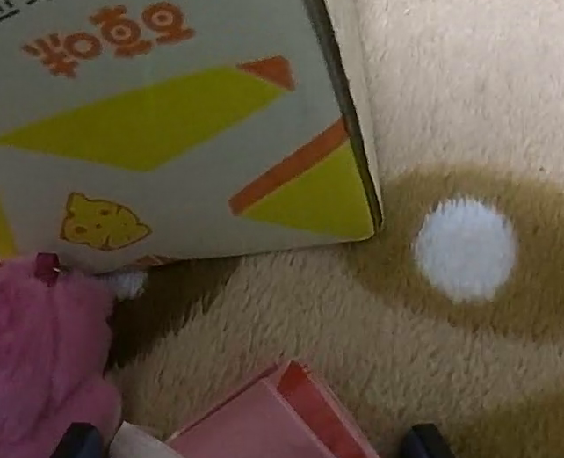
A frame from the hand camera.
Prompt: Which of these is closer to the viewer: the box at (45, 86) or the spot at (182, 163)?
Response: The box at (45, 86) is in front.

Prompt: What's the as-the-crow-flies distance from the spot at (500, 261) to the box at (45, 86)?
Response: I'd say 10.7 cm.

Prompt: the depth at the spot at (500, 261)?
Response: Depth: 12.6 cm.

Prompt: What's the distance to the spot at (267, 330) from the camera position?
Response: It's 13.6 cm away.

Prompt: The spot at (15, 153) — depth?
Response: Depth: 9.6 cm.

